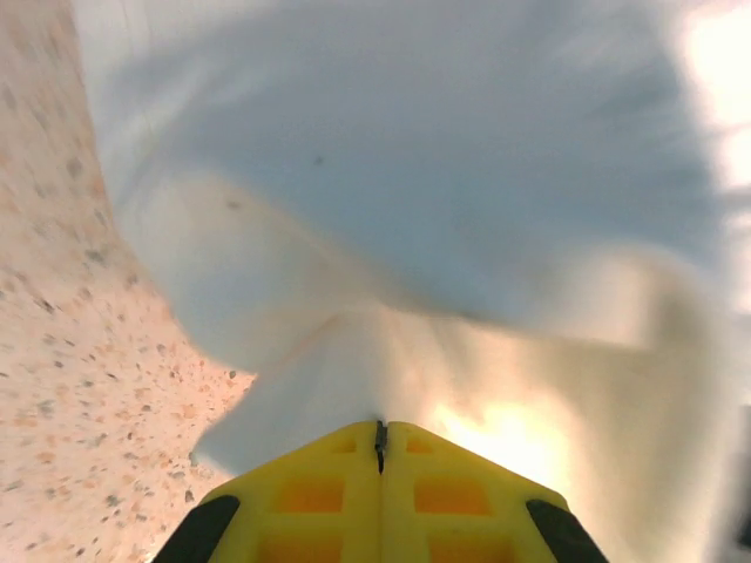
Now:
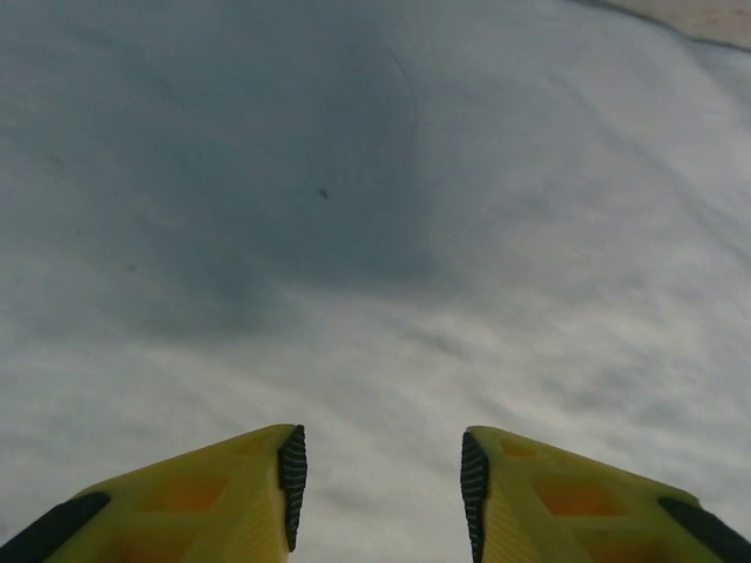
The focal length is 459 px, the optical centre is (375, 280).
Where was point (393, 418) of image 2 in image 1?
out of view
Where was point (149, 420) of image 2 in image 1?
out of view
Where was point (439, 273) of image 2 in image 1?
hidden
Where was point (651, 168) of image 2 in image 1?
[534, 325]
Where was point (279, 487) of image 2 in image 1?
on the gripper
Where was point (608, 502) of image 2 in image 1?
on the gripper
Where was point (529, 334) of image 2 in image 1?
hidden
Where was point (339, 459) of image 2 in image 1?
out of view
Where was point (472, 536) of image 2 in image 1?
on the gripper
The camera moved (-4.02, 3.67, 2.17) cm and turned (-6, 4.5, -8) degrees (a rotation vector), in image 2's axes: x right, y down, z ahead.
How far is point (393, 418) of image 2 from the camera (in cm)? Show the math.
In image 1: out of view, so can't triangulate
Depth by eye ≈ 12.9 cm
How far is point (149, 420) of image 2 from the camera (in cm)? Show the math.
In image 1: out of view, so can't triangulate
Depth by eye ≈ 11.8 cm
